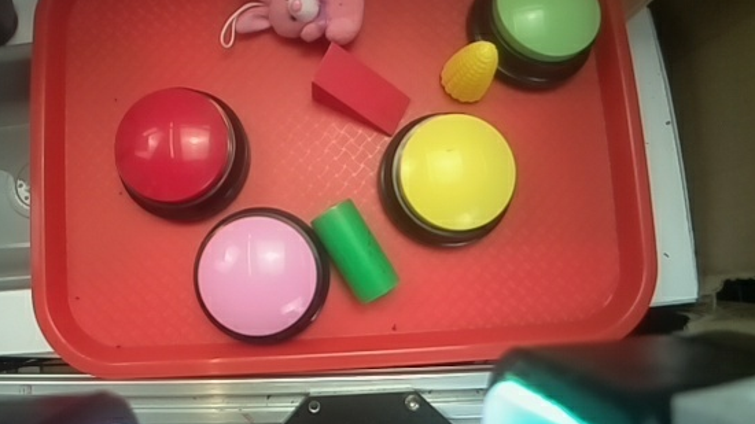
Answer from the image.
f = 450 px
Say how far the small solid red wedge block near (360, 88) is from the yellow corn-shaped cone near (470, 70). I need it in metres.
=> 0.069 metres
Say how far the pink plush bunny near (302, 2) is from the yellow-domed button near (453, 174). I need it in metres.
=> 0.144 metres
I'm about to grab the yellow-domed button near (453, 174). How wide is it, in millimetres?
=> 72 millimetres
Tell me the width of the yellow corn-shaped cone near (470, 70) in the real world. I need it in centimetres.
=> 4.1 centimetres
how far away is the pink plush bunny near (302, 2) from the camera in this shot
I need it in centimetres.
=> 28.0 centimetres
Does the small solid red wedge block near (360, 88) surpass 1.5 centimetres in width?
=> Yep
